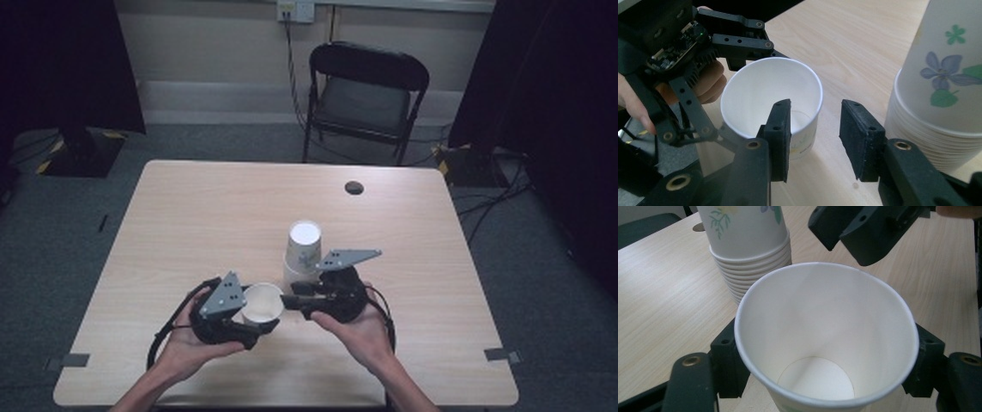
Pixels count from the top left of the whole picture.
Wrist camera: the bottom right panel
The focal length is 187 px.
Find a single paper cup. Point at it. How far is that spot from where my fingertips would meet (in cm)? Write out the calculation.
Where the fingertips would meet: at (815, 321), depth ≈ 11.4 cm
Single paper cup: at (826, 343), depth ≈ 11.7 cm
Forward = object depth - fingertip depth = 11.7 - 11.4 = 0.3 cm
Right of the fingertips ≈ 0.7 cm
Down from the fingertips ≈ 1.4 cm
Total distance = √(forward² + right² + down²) = √(0.3² + 0.7² + 1.4²) = 1.6 cm
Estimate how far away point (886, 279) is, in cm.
27.3
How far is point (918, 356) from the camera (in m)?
0.070
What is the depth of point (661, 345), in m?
0.219
